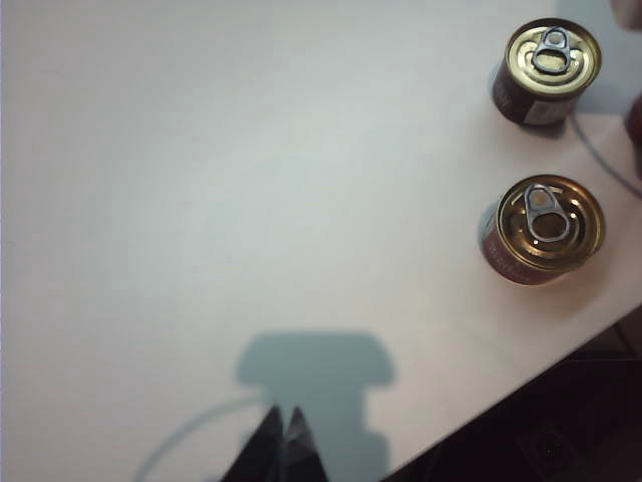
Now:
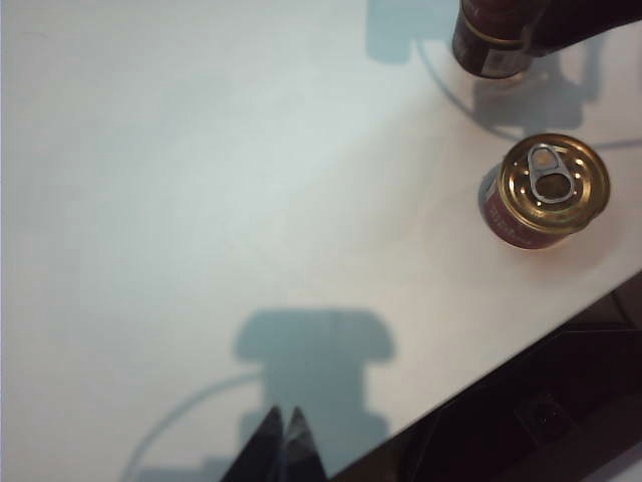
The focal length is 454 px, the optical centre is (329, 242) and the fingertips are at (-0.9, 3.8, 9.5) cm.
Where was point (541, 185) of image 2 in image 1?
[537, 224]
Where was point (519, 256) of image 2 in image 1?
[517, 292]
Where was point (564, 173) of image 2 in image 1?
[560, 213]
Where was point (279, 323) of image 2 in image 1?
[281, 347]
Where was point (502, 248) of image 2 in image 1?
[500, 284]
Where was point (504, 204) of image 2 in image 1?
[502, 242]
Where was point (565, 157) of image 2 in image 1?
[561, 197]
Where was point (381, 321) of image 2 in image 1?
[381, 346]
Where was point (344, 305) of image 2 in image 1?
[345, 328]
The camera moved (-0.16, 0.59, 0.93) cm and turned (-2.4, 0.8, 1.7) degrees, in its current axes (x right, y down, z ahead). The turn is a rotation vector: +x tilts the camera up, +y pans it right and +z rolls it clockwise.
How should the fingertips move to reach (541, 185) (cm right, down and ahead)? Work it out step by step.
Same point in image 1: (537, 224)
Lens distortion: small
Without the rotation = (537, 224) rotated by (2.4, -0.8, -1.7) degrees = (529, 199)
Disparity in y = 199 - 185 = 14 px
Pixels from centre = 199 - 242 = -43 px
Depth = (focal length · move down - pixels from centre · move ahead) / disparity = (454 · 0.59 - (-43) · 0.93) / 14 = (267.86 - (-39.99)) / 14 = 307.85 / 14 = 22.0 cm
Right of the camera = (x - centre x) · depth / focal length = (541 - 329) · 22.0 / 454 = 10.3 cm
Down from the camera = (y - centre y) · depth / focal length = (185 - 242) · 22.0 / 454 = -2.8 cm
From the fingertips = (right, down, depth) - fingertips = (10.3, -2.8, 22.0) - (-0.9, 3.8, 9.5) = (11.2, -6.6, 12.5) cm
Would closing now pinch that exact spot? no
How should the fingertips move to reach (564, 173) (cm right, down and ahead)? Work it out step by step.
Same point in image 1: (560, 213)
Lens distortion: small
Without the rotation = (560, 213) rotated by (2.4, -0.8, -1.7) degrees = (552, 187)
Disparity in y = 187 - 173 = 14 px
Pixels from centre = 187 - 242 = -55 px
Depth = (focal length · move down - pixels from centre · move ahead) / disparity = (454 · 0.59 - (-55) · 0.93) / 14 = (267.86 - (-51.15)) / 14 = 319.01 / 14 = 22.8 cm
Right of the camera = (x - centre x) · depth / focal length = (564 - 329) · 22.8 / 454 = 11.8 cm
Down from the camera = (y - centre y) · depth / focal length = (173 - 242) · 22.8 / 454 = -3.5 cm
From the fingertips = (right, down, depth) - fingertips = (11.8, -3.5, 22.8) - (-0.9, 3.8, 9.5) = (12.7, -7.3, 13.3) cm
Would closing now pinch that exact spot? no
